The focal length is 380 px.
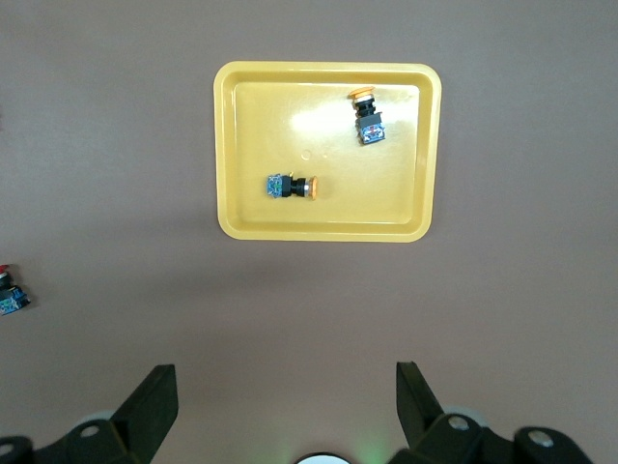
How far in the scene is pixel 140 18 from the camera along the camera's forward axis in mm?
549

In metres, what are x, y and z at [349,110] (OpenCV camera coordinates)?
(0.058, -0.188, 0.571)

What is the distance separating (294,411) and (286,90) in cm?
55.4

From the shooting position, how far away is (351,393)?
2.197 feet

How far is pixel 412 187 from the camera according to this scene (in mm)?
595

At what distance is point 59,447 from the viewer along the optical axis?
0.10 meters

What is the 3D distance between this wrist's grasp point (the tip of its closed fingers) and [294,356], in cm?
51.8

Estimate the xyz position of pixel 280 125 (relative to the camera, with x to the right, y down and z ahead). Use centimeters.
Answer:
(-4.8, -16.7, 57.8)

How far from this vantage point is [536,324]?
63.5cm

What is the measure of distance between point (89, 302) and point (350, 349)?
46.1 centimetres

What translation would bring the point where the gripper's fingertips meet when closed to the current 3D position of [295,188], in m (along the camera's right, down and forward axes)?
(-0.013, -0.128, 0.410)

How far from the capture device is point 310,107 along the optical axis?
571mm

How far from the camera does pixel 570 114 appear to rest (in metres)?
0.56

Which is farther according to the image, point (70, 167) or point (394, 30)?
point (70, 167)

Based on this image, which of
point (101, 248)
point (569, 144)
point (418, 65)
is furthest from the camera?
point (101, 248)

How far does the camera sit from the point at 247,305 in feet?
2.10

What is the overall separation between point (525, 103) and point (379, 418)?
1.908 feet

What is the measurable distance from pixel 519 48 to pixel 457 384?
0.56m

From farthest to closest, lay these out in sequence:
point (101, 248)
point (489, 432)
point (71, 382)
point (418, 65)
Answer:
point (71, 382) > point (101, 248) > point (418, 65) > point (489, 432)

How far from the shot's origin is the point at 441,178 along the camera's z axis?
588 mm

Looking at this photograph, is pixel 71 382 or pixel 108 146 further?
pixel 71 382

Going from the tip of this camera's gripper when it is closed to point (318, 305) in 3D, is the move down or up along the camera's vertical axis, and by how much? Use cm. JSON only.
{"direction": "down", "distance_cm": 6.3}

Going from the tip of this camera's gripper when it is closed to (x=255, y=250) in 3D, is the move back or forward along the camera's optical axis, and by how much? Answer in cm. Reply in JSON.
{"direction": "forward", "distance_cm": 45.6}

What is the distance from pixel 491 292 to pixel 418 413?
577mm

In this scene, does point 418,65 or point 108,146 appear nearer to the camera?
point 418,65

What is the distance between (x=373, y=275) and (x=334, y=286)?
0.07m

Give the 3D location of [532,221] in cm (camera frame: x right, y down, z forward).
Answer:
(35.7, -1.9, 59.9)
